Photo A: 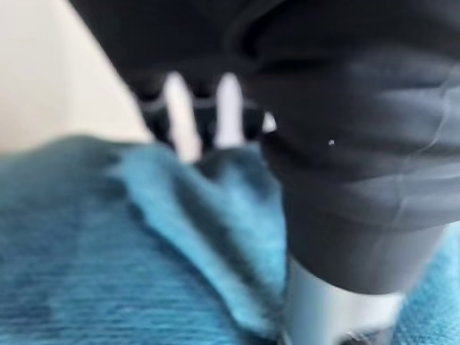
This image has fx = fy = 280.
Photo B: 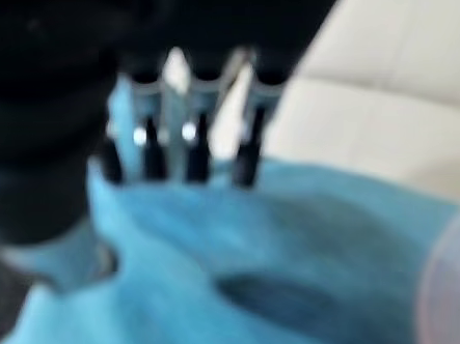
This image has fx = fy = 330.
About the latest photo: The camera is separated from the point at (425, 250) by 15.5 centimeters.
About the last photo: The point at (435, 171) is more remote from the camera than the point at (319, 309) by 21.3 centimeters.
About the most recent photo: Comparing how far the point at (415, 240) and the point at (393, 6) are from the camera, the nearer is the point at (415, 240).
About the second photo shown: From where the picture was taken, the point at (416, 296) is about 14.2 centimeters away.
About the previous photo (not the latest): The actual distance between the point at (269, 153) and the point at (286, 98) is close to 1.7 centimeters.
